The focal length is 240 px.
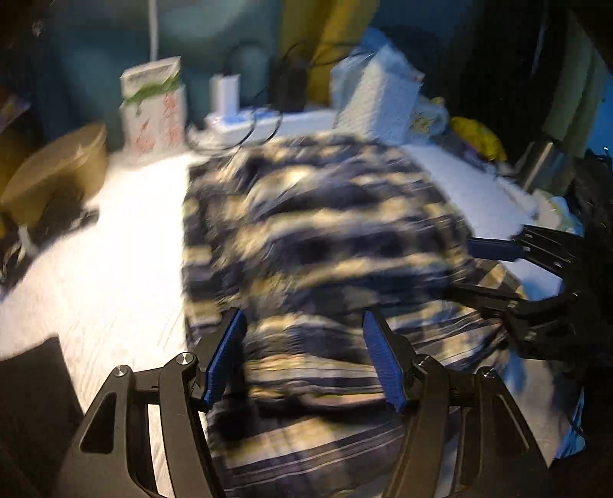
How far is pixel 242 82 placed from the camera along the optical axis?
23.9 centimetres

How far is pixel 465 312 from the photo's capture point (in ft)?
0.452

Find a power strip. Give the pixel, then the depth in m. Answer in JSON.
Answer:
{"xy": [260, 122], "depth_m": 0.269}

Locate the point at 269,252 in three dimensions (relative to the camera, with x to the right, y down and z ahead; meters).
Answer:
(-0.020, 0.000, 0.131)

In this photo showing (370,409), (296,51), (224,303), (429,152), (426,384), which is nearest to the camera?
(426,384)

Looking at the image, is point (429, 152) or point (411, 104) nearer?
point (411, 104)

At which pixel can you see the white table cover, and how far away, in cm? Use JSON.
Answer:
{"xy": [107, 261], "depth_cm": 14.7}

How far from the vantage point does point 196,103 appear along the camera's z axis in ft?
0.792

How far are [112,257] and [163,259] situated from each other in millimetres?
54

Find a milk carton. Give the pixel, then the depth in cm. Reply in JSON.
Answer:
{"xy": [153, 103], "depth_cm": 16.8}

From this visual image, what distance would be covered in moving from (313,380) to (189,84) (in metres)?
0.333

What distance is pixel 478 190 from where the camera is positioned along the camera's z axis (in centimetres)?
30.5

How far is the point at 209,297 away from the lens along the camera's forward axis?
128 mm

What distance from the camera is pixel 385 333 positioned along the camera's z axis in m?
0.091

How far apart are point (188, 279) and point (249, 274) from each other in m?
0.045

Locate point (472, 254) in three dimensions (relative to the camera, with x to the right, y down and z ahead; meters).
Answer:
(0.145, 0.001, 0.165)

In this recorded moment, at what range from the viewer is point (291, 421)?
0.296 ft

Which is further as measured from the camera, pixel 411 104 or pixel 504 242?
pixel 411 104

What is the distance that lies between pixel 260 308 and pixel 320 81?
0.327 m

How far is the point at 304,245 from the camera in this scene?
0.432 ft
